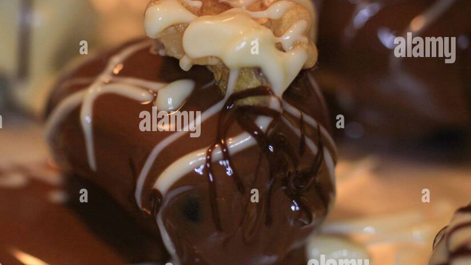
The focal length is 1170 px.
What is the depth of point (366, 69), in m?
0.163
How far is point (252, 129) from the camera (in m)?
0.131
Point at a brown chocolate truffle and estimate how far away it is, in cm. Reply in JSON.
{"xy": [214, 177], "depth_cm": 13.1}
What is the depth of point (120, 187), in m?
0.141
